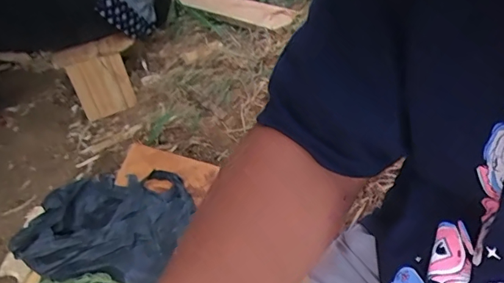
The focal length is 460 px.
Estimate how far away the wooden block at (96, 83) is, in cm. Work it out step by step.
Opposite edges: (91, 59), (112, 114)
Physical size ~ 13.1 cm
Size in pixels = sqrt((112 - 91)**2 + (114 - 59)**2) = 59 px
Depth = focal length * physical size / size in pixels = 460 * 13.1 / 59 = 102.1 cm
